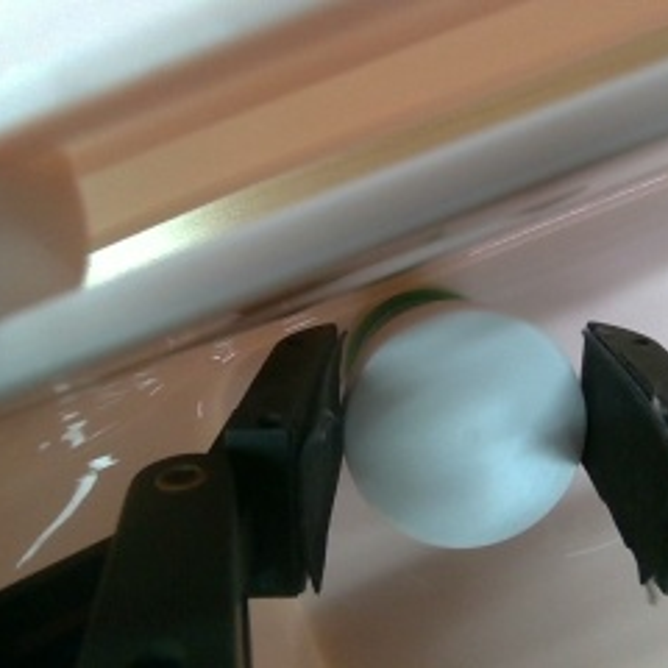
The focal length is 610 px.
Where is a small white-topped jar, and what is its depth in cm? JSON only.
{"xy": [463, 424], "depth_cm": 9.3}
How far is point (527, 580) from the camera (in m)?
0.159
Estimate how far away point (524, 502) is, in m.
0.095
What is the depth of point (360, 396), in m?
0.092
